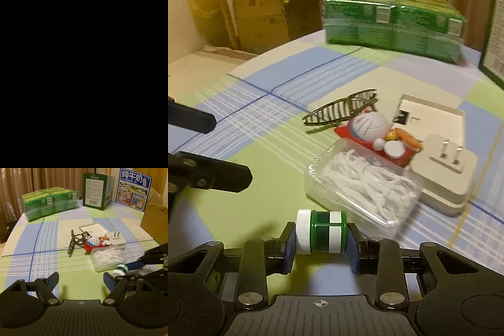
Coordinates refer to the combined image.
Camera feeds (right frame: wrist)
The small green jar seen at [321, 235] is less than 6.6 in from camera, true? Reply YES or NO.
YES.
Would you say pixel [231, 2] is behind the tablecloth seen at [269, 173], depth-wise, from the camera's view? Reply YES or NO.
YES.
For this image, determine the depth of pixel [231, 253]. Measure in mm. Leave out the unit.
84
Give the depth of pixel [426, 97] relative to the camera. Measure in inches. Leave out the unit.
12.4
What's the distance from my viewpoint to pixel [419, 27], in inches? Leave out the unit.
14.4
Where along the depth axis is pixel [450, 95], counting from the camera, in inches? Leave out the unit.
12.6
